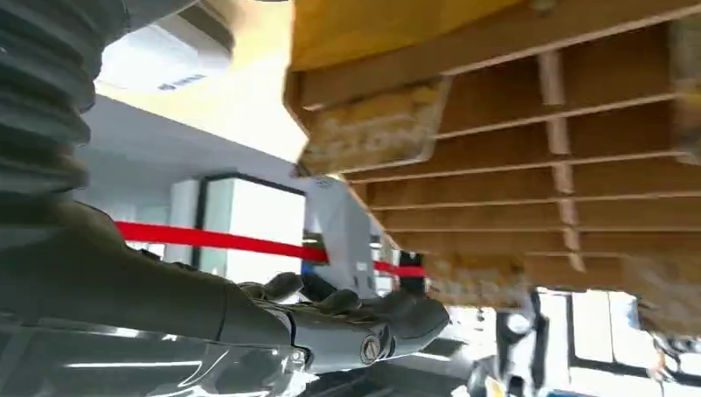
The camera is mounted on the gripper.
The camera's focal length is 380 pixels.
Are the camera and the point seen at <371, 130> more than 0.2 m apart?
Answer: Nope
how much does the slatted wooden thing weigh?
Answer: can't tell from the photo
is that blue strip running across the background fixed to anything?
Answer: The strip across the background is red, not blue, and I can't tell what it's fixed to.
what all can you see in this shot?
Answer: A dark robot hand with a ribbed sleeve, a brown slatted wooden structure, a red strip, a white box-like item and bright windows.
